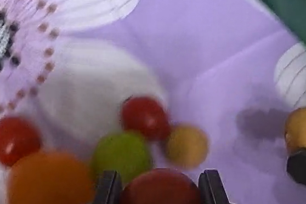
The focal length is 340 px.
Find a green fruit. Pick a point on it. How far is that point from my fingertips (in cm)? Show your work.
Where the fingertips would meet: pixel (162, 181), depth ≈ 13.1 cm
Green fruit: pixel (122, 155), depth ≈ 16.7 cm
Ahead = object depth - fingertip depth = 16.7 - 13.1 = 3.6 cm
Right of the fingertips ≈ -2.0 cm
Down from the fingertips ≈ -0.3 cm
Total distance = √(ahead² + right² + down²) = √(3.6² + (-2.0)² + (-0.3)²) = 4.1 cm
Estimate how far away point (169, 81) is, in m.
0.221
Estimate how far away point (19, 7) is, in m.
0.213
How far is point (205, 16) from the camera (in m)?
0.238
